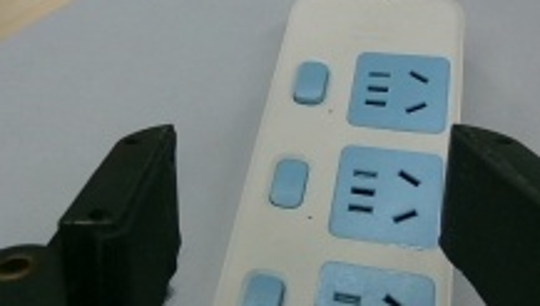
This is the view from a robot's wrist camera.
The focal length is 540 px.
Operator: Is pixel (257, 197) in front of pixel (521, 294), as seen from the camera? (yes/no)
Robot: No
Operator: Less than 10 cm between the lens and pixel (411, 80)? (yes/no)
Robot: No
Operator: Need the closer of pixel (185, 33) and pixel (426, 222) to the camera. Use a full sentence.
Robot: In this photo, of pixel (185, 33) and pixel (426, 222), the one closer to the camera is pixel (426, 222).
Operator: What's the distance from my viewpoint to pixel (83, 70)? Use a full sentence.
Robot: The camera is separated from pixel (83, 70) by 27.1 cm.
Operator: Tell me the distance from the viewpoint to pixel (245, 73). Use a full sentence.
Robot: The camera is separated from pixel (245, 73) by 25.3 cm.
